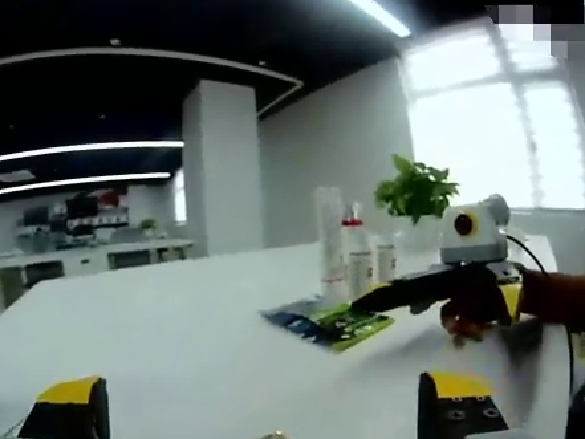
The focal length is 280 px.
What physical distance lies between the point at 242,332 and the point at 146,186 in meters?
5.544

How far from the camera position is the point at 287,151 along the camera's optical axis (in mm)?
3928

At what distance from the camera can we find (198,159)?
112.30 inches

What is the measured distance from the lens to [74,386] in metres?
0.067

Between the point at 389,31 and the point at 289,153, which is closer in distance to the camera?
the point at 389,31

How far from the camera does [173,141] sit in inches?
173.62

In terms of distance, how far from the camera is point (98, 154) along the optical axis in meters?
4.443

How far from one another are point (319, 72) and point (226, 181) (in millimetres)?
1904

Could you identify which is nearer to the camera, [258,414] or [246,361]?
[258,414]

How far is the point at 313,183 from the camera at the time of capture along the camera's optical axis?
3.575 metres

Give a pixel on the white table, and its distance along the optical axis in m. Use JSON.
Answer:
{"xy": [166, 328], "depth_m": 0.341}

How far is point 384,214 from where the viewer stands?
282.6cm

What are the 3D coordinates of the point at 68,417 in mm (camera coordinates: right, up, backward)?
(-68, -60, -49)

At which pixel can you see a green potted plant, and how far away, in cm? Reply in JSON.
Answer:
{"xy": [414, 188], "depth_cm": 103.2}

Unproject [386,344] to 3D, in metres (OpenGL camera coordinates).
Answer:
(0.107, -0.133, -0.275)

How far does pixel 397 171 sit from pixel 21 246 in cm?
564.4

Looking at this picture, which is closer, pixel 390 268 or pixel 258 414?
pixel 258 414

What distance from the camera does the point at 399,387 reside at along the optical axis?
19.1 cm

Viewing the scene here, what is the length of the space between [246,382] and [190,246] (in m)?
2.627

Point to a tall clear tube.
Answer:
(330,242)
